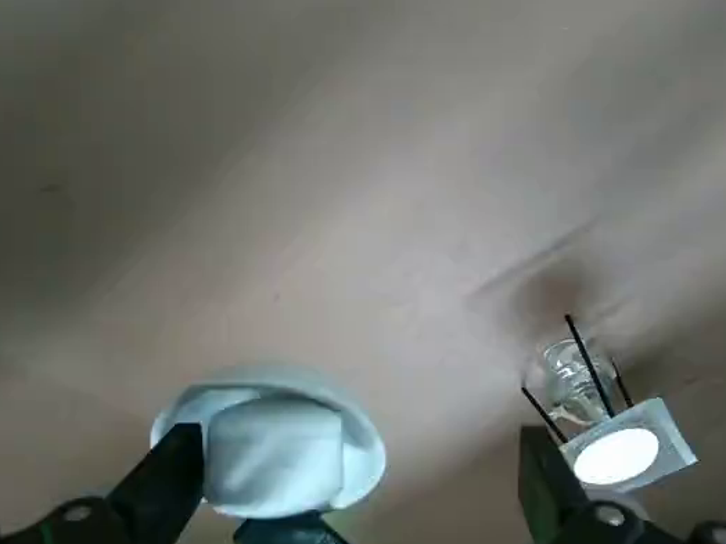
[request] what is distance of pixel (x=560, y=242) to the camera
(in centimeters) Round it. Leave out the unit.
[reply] 50
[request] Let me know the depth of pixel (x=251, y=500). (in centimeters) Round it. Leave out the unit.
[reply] 14
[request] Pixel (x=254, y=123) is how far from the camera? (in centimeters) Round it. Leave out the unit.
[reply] 41
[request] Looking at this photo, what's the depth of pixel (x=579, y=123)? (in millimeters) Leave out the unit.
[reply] 437
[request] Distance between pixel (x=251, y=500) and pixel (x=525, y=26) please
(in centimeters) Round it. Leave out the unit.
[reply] 38
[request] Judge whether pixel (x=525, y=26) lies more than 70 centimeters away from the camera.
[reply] no
